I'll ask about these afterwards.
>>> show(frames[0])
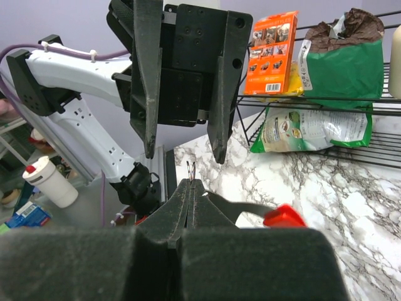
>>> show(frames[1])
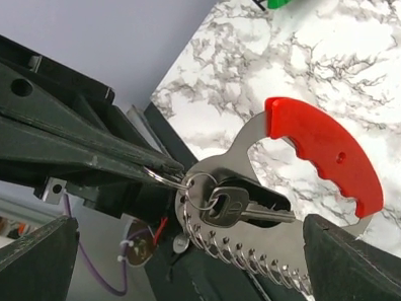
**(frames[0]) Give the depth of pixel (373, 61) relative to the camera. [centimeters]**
about 40.9 cm

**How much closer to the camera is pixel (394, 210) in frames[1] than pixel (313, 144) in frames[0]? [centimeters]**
22.4 cm

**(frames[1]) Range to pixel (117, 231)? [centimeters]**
about 66.3 cm

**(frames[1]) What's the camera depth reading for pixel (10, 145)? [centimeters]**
about 18.1 cm

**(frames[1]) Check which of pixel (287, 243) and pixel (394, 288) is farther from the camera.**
pixel (287, 243)

